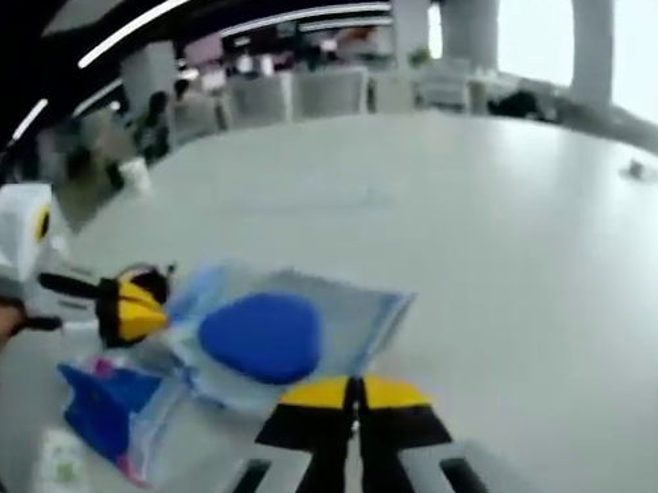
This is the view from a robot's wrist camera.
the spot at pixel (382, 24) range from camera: 13.2 ft
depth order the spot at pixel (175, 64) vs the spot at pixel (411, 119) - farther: The spot at pixel (175, 64)
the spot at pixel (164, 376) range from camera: 0.6 ft
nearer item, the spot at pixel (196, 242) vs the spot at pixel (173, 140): The spot at pixel (196, 242)
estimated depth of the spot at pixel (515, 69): 8.2 ft
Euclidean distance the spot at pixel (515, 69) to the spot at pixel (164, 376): 13.8 ft
